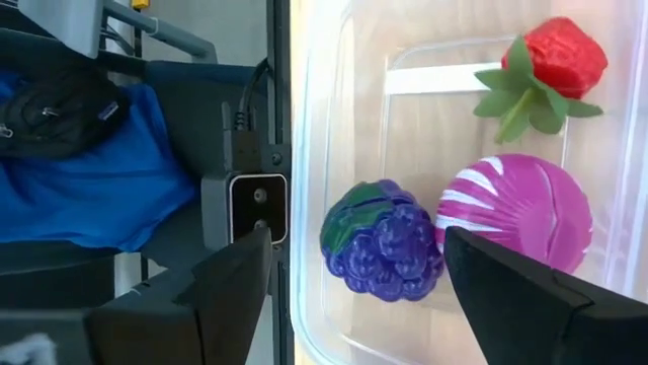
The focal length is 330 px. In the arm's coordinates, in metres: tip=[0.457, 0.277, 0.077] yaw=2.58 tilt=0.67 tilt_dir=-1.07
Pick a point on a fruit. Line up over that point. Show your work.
Fruit: at (381, 253)
Where the gripper would land: (385, 230)
Gap right in the picture ≈ -0.001 m
Gap up in the picture ≈ -0.009 m
Picture right, in the arm's axes = (cos(yaw), sin(yaw)) = (cos(2.58), sin(2.58)) = (-0.846, 0.533)
Picture up, in the arm's axes = (-sin(yaw), cos(yaw)) = (-0.533, -0.846)
Move = gap right · picture right + gap up · picture up = -0.001 · (-0.846, 0.533) + (-0.009) · (-0.533, -0.846) = (0.006, 0.007) m
Target = tip + move = (0.457, 0.277) + (0.006, 0.007) = (0.463, 0.284) m
Distance to move = √(0.006² + 0.007²) = 0.009 m
Lined up before moving (within 0.02 m)? 0.009 < 0.02, so yes
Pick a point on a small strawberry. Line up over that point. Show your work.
Small strawberry: at (554, 61)
Where the gripper would land: (385, 230)
Gap right in the picture ≈ 0.052 m
Gap up in the picture ≈ 0.061 m
Picture right, in the arm's axes = (cos(yaw), sin(yaw)) = (cos(2.58), sin(2.58)) = (-0.846, 0.533)
Picture up, in the arm's axes = (-sin(yaw), cos(yaw)) = (-0.533, -0.846)
Move = gap right · picture right + gap up · picture up = 0.052 · (-0.846, 0.533) + 0.061 · (-0.533, -0.846) = (-0.077, -0.024) m
Target = tip + move = (0.457, 0.277) + (-0.077, -0.024) = (0.380, 0.253) m
Distance to move = √((-0.077)² + (-0.024)²) = 0.081 m
Lined up before moving (within 0.02 m)? 0.081 ≥ 0.02, so no
